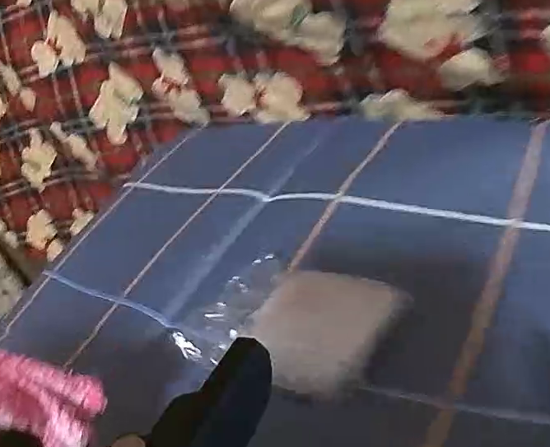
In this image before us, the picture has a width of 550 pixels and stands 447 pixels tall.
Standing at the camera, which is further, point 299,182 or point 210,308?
point 299,182

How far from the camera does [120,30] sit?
39.9 centimetres

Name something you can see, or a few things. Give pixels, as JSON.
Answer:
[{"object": "clear plastic wrapper", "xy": [226, 315]}]

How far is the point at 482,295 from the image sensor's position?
0.596 ft

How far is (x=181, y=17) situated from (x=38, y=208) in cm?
41.2

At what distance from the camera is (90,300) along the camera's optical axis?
27.7 cm

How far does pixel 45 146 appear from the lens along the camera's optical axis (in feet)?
1.857

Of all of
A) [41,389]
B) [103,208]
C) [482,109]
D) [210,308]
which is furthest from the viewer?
[103,208]

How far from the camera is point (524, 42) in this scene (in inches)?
8.67

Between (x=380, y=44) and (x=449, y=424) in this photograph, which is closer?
(x=449, y=424)

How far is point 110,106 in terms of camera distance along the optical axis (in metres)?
0.478

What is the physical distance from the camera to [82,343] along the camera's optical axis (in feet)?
0.817

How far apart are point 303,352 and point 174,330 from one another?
7.9 centimetres

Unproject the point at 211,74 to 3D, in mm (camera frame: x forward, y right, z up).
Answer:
(380, -54, 112)

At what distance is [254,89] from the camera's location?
37.0 cm

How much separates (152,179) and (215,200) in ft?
0.283

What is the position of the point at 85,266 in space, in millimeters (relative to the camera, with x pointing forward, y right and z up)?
(310, -124, -27)

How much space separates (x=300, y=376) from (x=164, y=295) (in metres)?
0.103
